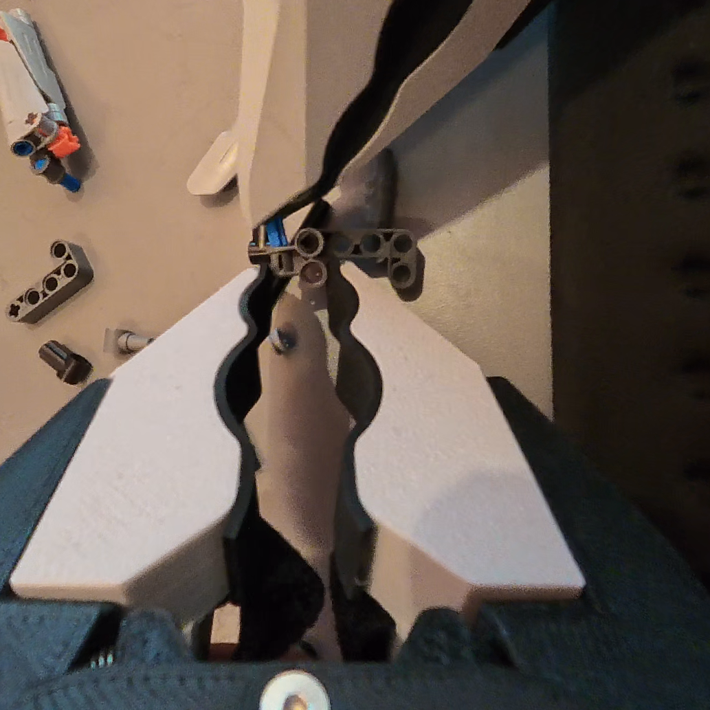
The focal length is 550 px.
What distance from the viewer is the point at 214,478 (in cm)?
7.5

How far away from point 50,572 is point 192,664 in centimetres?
2.3

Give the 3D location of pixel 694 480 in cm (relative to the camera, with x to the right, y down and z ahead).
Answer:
(6.8, 2.5, 12.4)

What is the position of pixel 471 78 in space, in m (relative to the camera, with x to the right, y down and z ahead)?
(0.031, -0.079, 0.157)

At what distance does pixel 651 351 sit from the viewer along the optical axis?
126 mm

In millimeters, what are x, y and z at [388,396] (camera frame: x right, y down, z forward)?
(4, 7, 91)

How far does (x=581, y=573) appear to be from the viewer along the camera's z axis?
69 millimetres

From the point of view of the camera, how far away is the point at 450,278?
0.155 meters

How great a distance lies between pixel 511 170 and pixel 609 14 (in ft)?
0.131

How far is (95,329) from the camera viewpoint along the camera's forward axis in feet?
0.575

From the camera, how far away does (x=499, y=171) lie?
15.5cm

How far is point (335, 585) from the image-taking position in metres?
0.156

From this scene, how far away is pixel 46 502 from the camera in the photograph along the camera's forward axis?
7.0cm

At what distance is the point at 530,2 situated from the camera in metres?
0.118
